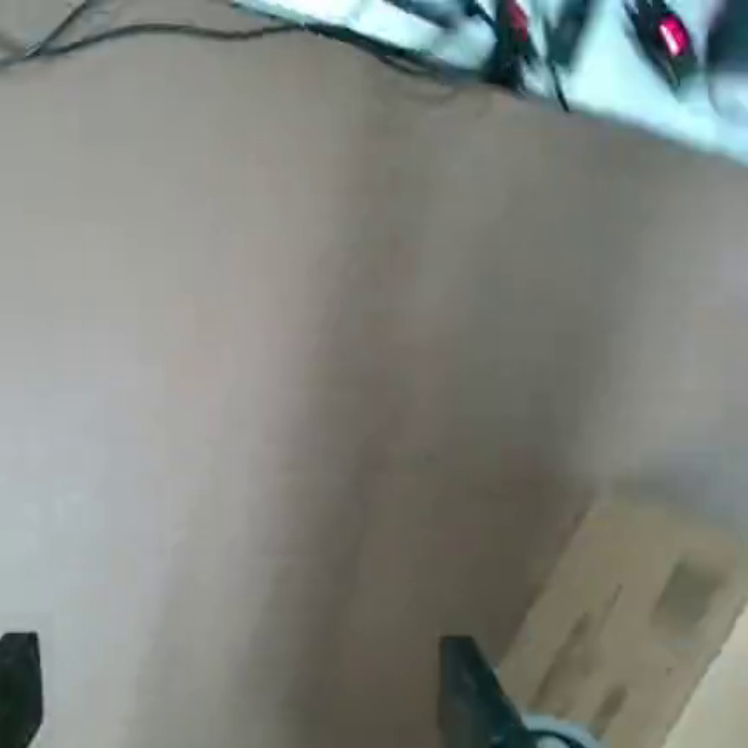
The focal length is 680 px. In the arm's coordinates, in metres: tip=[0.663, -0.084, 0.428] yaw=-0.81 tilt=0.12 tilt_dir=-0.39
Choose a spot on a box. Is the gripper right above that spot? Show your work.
Box: at (660, 635)
Where the gripper would land: (224, 447)
Offset right in the image ~ 0.301 m
Offset up in the image ~ -0.122 m
Image right, in the arm's axes = (cos(yaw), sin(yaw)) = (cos(-0.81), sin(-0.81)) = (0.689, -0.724)
Image up, in the arm's axes = (-sin(yaw), cos(yaw)) = (0.724, 0.689)
Move = offset right * image right + offset up * image up = 0.301 * (0.689, -0.724) + (-0.122) * (0.724, 0.689) = (0.119, -0.302) m
Goal = tip + move = (0.663, -0.084) + (0.119, -0.302) = (0.782, -0.386) m
Length of the move = sqrt(0.119**2 + (-0.302)**2) = 0.325 m
Lined up (within 0.02 m)? 0.325 >= 0.02, so no
